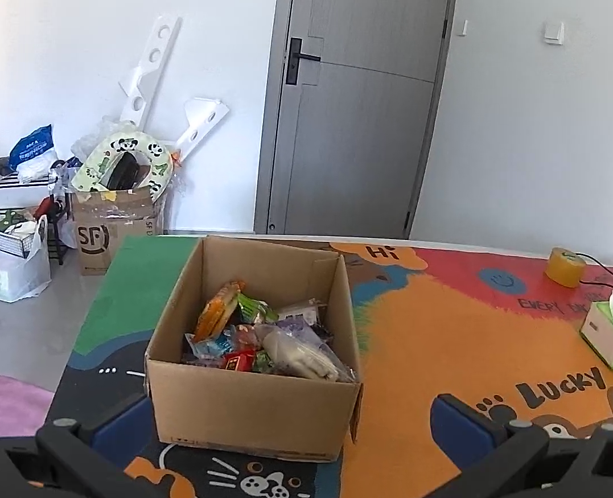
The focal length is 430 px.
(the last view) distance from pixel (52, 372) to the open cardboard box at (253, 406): 1.36 m
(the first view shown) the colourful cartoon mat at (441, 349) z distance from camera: 0.49 m
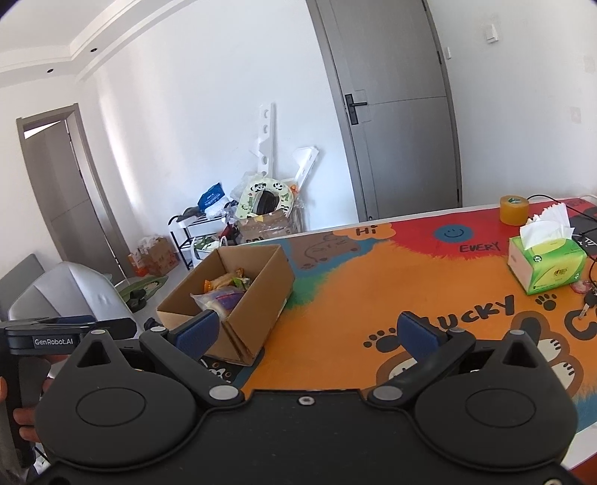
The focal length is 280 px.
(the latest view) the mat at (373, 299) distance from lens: 0.46 m
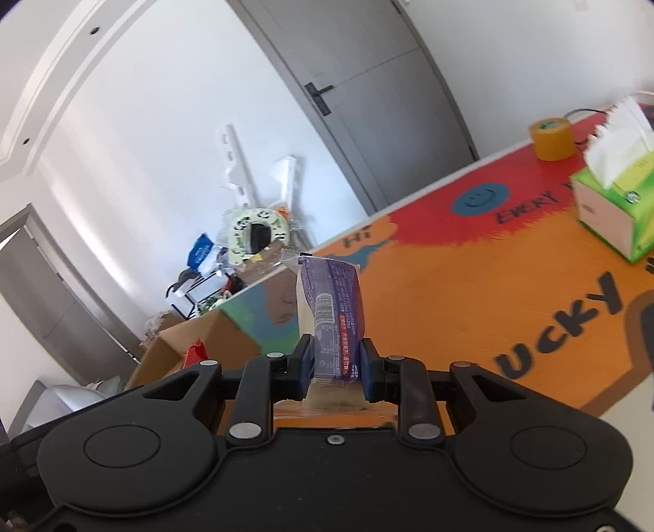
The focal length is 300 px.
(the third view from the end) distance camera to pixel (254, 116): 1.97 m
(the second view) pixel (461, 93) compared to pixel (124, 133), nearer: pixel (461, 93)
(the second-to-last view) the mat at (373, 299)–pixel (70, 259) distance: 2.87 m
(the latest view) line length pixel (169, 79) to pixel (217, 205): 0.98 m
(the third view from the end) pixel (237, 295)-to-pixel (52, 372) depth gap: 0.84 m
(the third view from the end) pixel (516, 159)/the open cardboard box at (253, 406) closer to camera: the open cardboard box at (253, 406)
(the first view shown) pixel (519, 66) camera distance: 1.40 m
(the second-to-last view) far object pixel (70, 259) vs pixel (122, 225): pixel (122, 225)
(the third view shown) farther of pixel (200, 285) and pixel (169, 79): pixel (200, 285)
